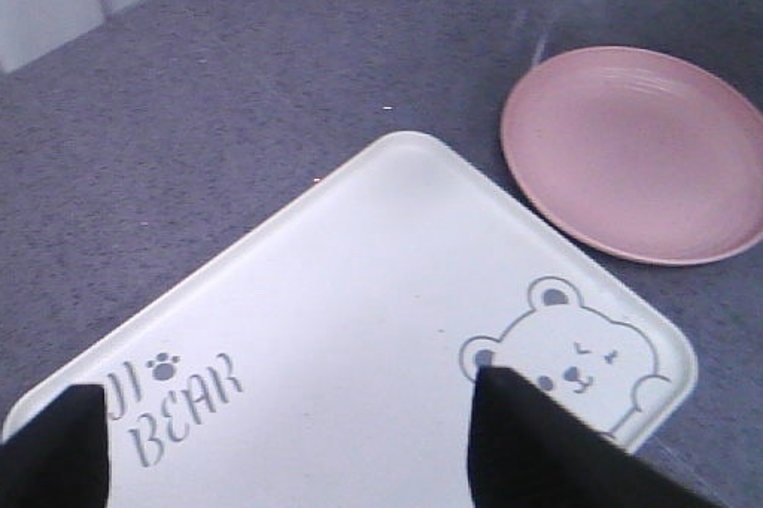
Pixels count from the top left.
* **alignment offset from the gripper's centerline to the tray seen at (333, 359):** 3.7 cm to the right, 17.2 cm down.
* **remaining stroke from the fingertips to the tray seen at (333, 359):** 30.8 cm.
